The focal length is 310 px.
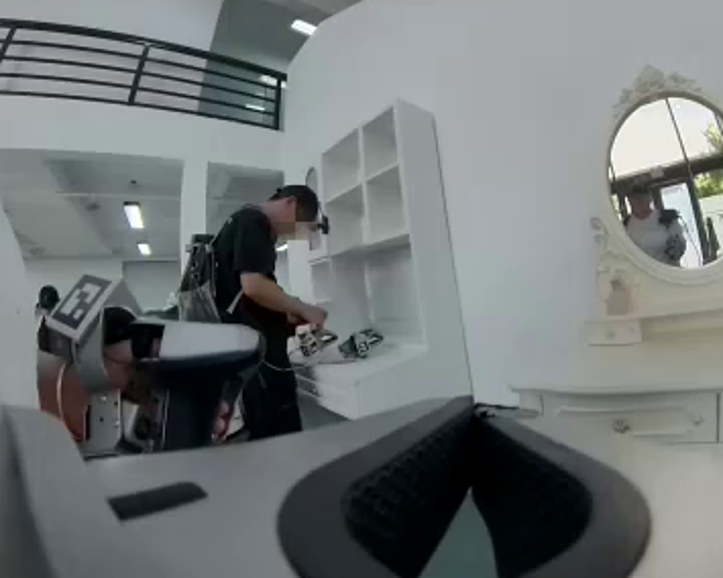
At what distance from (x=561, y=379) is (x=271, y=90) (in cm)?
416.9

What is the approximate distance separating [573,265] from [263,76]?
4.08 meters

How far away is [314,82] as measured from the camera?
262.9cm

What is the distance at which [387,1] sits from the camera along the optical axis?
1.69 m

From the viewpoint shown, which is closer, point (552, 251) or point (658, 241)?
point (658, 241)

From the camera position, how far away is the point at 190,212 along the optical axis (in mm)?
2835

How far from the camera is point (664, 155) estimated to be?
0.58m

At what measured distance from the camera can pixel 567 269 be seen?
939 mm

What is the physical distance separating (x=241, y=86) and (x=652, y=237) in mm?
4174

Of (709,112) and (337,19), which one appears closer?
(709,112)

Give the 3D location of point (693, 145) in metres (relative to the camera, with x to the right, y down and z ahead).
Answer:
(0.963, -0.423, 0.497)

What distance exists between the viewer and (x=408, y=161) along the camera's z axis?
1296 millimetres

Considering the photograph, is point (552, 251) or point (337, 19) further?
point (337, 19)

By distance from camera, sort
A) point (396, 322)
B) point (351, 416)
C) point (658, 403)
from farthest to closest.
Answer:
point (396, 322) → point (351, 416) → point (658, 403)

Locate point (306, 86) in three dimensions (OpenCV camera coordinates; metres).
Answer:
(-0.662, -1.955, 2.792)

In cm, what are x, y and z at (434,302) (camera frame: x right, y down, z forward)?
(30.8, 6.1, 130.6)

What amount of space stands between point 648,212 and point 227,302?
4.953ft

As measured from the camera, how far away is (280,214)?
1318 millimetres

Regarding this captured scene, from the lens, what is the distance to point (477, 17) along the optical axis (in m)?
1.10

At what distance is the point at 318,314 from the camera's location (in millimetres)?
1347

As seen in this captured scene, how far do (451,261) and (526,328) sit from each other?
0.47m

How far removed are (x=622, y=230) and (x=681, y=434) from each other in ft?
2.05

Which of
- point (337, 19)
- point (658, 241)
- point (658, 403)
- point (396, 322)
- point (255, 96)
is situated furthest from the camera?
point (255, 96)
